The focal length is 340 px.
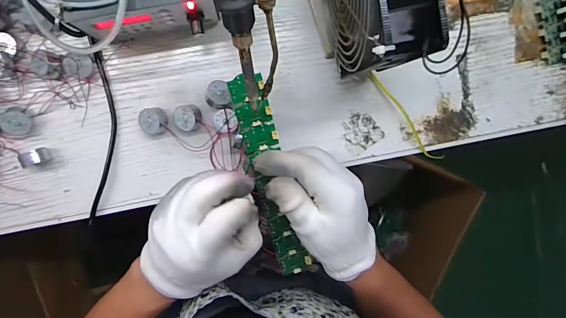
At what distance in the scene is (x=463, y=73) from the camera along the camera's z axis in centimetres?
34.9

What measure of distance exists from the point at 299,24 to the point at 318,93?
0.224ft

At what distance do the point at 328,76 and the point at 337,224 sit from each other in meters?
0.144

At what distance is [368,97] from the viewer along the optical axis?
1.126 ft

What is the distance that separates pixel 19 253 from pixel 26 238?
0.021m

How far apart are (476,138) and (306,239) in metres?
0.209

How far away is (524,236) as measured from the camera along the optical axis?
121.3cm

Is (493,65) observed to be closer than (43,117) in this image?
No

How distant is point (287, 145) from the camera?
13.48 inches

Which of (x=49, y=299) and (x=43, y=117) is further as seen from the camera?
(x=49, y=299)

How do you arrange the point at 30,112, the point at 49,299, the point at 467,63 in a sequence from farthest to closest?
the point at 49,299 → the point at 467,63 → the point at 30,112

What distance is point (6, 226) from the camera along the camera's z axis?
1.031ft

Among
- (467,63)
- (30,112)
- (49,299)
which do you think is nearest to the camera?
(30,112)

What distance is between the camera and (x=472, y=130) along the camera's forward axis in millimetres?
359

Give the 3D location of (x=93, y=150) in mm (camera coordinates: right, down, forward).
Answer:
(-180, -8, 316)

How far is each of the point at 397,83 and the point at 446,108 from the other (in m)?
0.055

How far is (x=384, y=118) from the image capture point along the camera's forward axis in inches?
13.63

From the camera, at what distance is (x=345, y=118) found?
1.122ft

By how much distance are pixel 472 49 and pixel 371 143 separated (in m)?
0.135

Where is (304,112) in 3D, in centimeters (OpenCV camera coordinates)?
(2.1, -4.6, 34.1)

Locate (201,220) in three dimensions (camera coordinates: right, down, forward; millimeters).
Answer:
(-61, 46, 253)

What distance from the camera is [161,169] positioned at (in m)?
0.331
